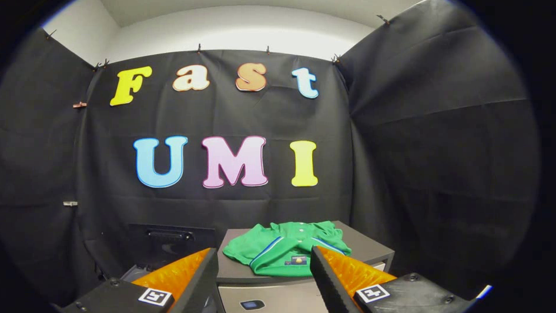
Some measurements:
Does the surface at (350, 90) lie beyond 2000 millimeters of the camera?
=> No
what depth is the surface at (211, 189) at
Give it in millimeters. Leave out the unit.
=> 949
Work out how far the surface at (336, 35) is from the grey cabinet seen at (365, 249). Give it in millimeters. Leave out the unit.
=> 1880
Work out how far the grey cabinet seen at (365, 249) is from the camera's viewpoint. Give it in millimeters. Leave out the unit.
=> 328
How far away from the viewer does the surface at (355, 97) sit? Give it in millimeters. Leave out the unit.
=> 1108
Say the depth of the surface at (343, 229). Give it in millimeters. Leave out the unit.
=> 499
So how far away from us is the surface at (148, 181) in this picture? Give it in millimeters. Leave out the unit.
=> 855
